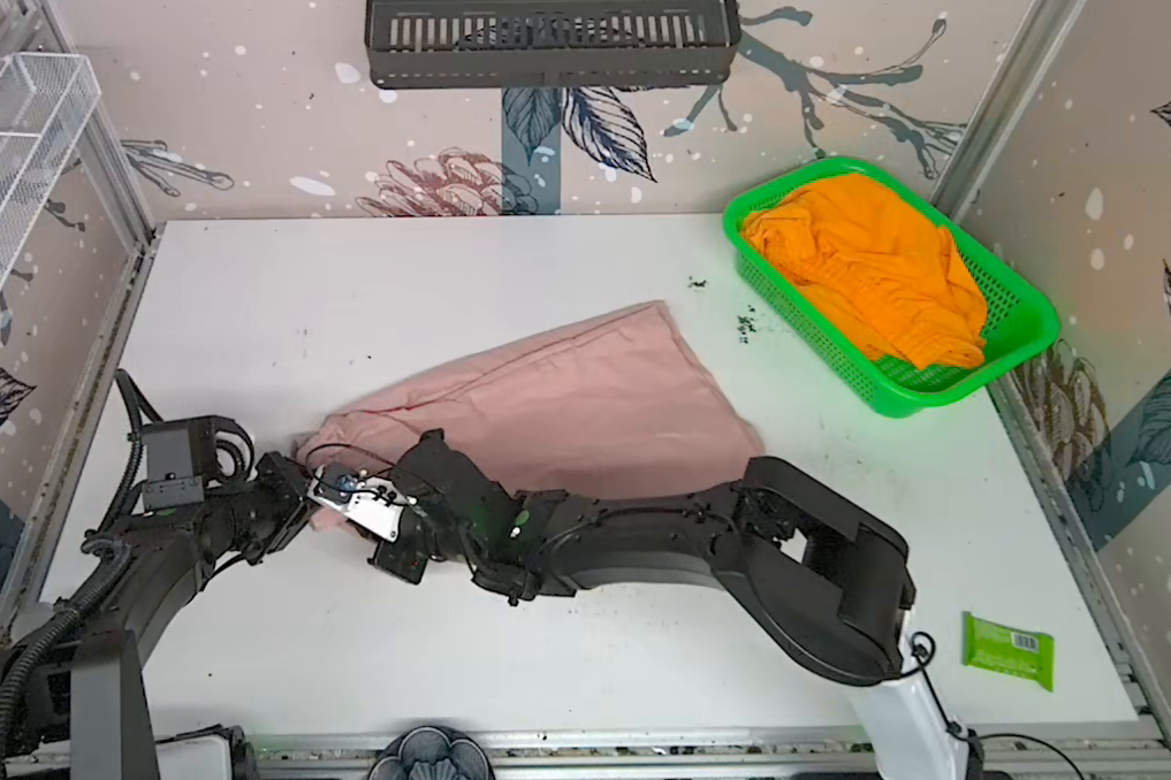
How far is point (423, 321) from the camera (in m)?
1.106
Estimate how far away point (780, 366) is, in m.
1.070
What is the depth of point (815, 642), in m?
0.497
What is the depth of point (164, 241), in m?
1.225
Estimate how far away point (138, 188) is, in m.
1.216
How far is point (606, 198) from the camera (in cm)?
124.1
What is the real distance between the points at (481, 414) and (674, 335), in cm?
26.8
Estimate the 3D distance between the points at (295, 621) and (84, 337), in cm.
51.4
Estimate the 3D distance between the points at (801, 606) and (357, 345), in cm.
69.6
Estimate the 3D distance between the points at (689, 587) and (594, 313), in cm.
57.0
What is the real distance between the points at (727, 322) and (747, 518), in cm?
59.3
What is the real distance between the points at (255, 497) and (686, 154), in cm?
75.6
